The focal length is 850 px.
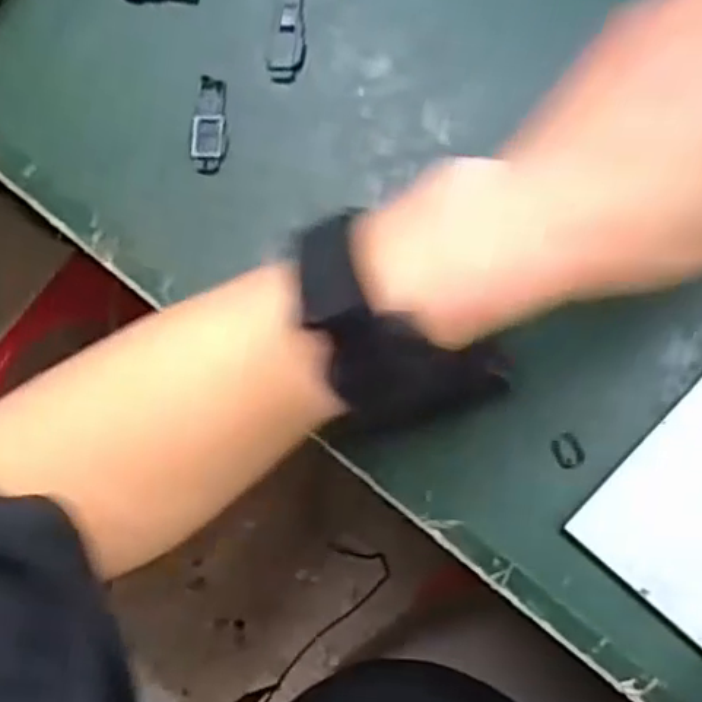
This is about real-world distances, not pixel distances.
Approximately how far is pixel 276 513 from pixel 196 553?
119 mm

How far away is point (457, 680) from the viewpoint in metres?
0.48

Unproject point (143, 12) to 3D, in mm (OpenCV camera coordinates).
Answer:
(-92, -141, 421)

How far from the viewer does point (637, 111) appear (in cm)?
26.9

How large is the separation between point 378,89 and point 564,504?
0.19 meters

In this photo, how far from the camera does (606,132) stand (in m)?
0.27

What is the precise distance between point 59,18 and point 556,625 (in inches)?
13.75

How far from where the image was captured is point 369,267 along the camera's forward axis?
0.892 feet

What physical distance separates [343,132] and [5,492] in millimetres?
213

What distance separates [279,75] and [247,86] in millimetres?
15

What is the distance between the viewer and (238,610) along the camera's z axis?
105.6 centimetres

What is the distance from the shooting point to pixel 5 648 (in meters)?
0.22

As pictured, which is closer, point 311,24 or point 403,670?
point 311,24

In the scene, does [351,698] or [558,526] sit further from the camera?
[351,698]

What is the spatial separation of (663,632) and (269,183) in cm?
25.5

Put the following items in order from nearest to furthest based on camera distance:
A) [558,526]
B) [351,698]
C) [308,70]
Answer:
[558,526], [308,70], [351,698]

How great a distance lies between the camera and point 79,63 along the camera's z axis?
16.63 inches

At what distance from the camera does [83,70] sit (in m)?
0.42

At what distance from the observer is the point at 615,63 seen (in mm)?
277

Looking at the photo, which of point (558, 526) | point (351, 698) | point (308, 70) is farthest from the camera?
point (351, 698)

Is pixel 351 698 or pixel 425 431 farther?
pixel 351 698

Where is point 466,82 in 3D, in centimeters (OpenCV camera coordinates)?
(4.8, -10.4, 38.9)

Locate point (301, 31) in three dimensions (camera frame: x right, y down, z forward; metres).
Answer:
(-0.022, -0.129, 0.408)
